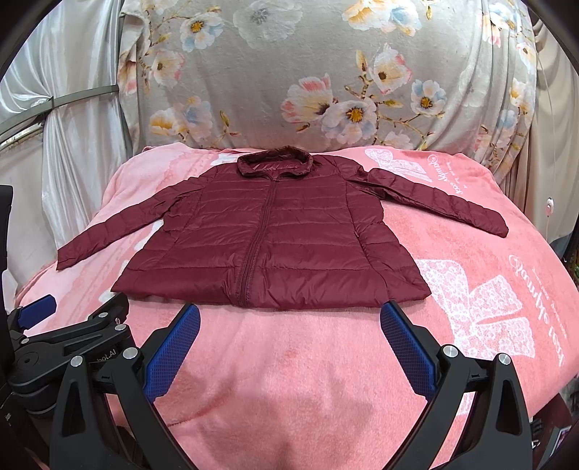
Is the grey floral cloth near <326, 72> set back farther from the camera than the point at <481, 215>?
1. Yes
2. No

1

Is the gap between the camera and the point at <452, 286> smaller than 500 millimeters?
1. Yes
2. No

1

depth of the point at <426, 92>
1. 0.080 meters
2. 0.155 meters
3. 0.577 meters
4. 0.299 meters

3

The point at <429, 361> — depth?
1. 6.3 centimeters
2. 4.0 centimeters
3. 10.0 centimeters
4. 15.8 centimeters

1

